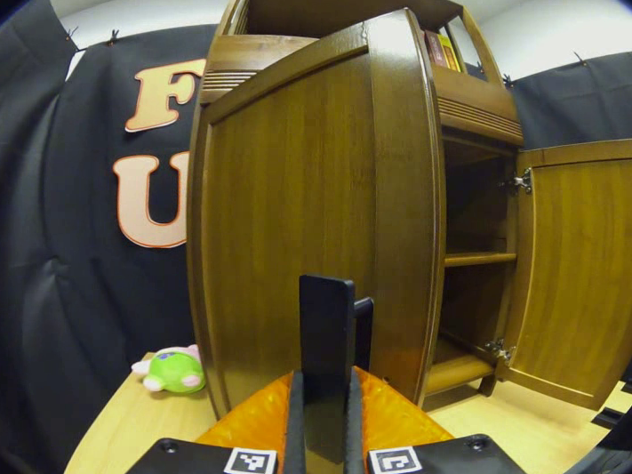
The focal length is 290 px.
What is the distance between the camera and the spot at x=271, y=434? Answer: approx. 7.5cm
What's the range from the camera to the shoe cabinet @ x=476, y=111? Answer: approx. 38.1cm
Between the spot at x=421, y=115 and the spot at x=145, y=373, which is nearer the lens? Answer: the spot at x=421, y=115
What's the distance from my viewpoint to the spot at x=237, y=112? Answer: approx. 26.5cm
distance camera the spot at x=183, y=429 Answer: approx. 38.4cm
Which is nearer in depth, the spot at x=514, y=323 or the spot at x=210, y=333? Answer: the spot at x=210, y=333
